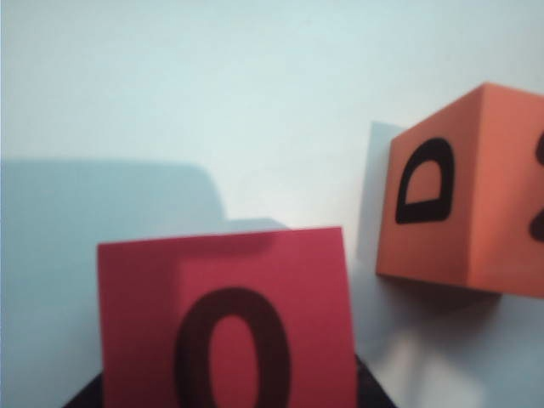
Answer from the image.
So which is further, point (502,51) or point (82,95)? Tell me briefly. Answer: Looks like point (502,51).
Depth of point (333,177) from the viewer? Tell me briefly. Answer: Its depth is about 138 mm.
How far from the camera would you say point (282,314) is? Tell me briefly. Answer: It's about 79 mm away.
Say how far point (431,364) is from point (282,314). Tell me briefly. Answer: Straight line: 85 mm.
